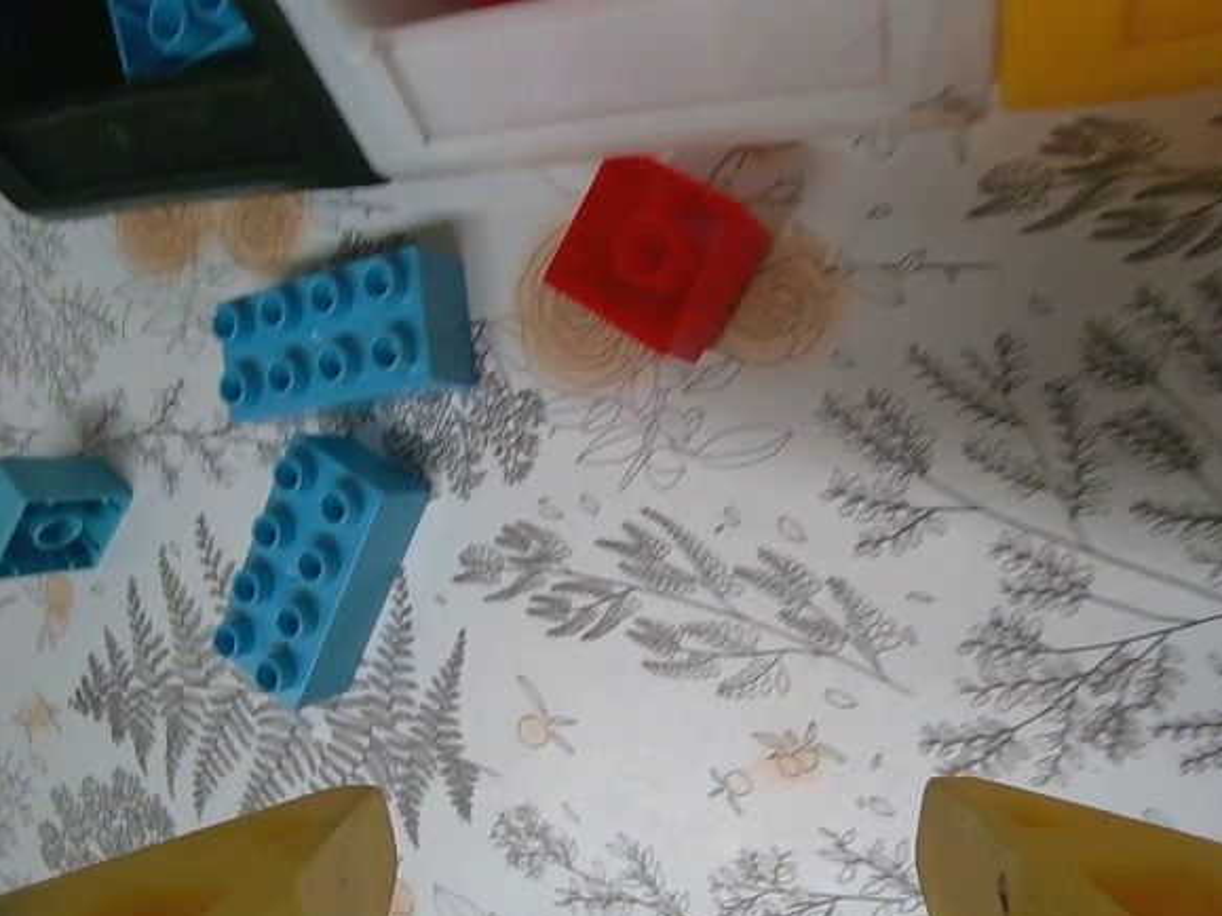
What's the grasp width for the long blue brick located at column 359, row 332?
A: 3 cm
B: 2 cm
-> A: 3 cm
What's the grasp width for the red lego located at column 661, row 254?
A: 5 cm
B: 11 cm
C: 4 cm
D: 7 cm
-> C: 4 cm
The red lego located at column 661, row 254 and the long blue brick located at column 359, row 332: which is further from the camera?
A: the long blue brick
B: the red lego
-> A: the long blue brick
